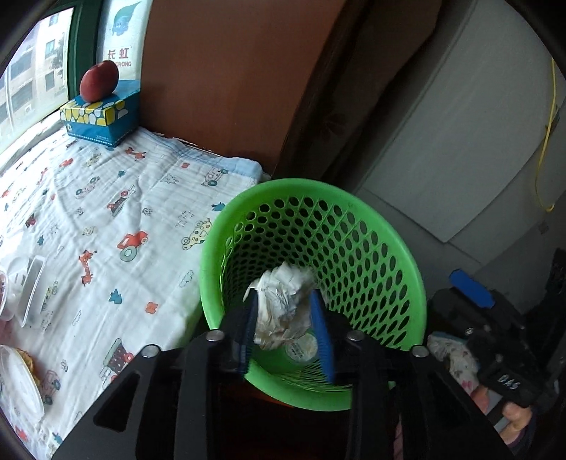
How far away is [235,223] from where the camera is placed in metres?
0.22

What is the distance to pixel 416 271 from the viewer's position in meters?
0.26

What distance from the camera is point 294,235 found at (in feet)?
1.15

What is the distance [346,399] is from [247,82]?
1.238 ft

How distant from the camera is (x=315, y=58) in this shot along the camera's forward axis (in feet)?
0.64

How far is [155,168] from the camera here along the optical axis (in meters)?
0.29

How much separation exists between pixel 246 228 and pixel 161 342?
0.17m

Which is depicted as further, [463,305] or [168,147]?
[168,147]

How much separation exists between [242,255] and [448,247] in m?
0.70

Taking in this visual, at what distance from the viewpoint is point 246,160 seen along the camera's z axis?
32.3 cm

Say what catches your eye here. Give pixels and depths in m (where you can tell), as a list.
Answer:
- red apple (99, 82)
- blue tissue box (101, 119)
- crumpled white paper wad (283, 304)
- clear plastic tray (30, 290)
- green perforated plastic wastebasket (385, 255): 0.298 m
- white plate (18, 382)

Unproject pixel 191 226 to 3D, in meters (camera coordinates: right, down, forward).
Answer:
(-0.111, -0.017, 0.249)

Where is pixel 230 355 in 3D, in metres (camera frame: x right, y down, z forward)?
(-0.019, 0.042, 0.071)

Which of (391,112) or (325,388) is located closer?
(325,388)

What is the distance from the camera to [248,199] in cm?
23.3

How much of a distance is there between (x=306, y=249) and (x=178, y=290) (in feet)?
0.77

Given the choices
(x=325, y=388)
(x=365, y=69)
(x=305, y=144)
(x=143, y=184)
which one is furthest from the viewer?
(x=305, y=144)

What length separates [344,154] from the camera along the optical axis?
64.2 centimetres
